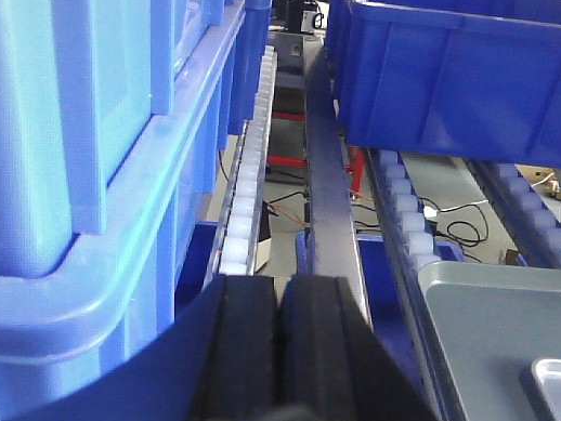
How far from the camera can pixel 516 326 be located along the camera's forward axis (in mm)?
415

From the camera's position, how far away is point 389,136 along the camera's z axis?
25.87 inches

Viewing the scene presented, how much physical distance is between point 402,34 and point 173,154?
0.43 m

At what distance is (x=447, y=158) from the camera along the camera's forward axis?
2.270 feet

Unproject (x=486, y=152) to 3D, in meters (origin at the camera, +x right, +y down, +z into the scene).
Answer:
(0.254, -0.072, 0.671)

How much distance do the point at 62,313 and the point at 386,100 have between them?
0.54 metres

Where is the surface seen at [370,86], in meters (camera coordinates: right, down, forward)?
(0.104, -0.144, 0.621)

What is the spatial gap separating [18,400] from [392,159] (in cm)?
56.5

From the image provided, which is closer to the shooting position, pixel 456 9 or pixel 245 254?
pixel 245 254

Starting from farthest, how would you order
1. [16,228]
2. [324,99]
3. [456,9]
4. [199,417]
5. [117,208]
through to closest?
[456,9], [324,99], [117,208], [16,228], [199,417]

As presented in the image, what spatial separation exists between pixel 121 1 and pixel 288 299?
0.529 ft

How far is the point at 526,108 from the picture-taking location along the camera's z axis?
0.63 m

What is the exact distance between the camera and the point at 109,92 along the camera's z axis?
19.7cm

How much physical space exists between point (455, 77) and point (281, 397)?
59.0cm

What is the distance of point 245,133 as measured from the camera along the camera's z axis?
69.8 cm

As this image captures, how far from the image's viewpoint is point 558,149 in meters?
0.67

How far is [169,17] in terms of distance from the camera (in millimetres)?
250

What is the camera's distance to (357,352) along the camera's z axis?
88 mm

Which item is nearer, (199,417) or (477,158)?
(199,417)

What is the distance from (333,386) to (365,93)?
57.8 cm

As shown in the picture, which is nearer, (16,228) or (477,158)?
(16,228)

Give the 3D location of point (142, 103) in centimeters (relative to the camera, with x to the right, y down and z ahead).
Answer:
(-6.4, -5.0, 24.7)

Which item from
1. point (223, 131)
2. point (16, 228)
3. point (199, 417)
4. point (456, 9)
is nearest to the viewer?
point (199, 417)
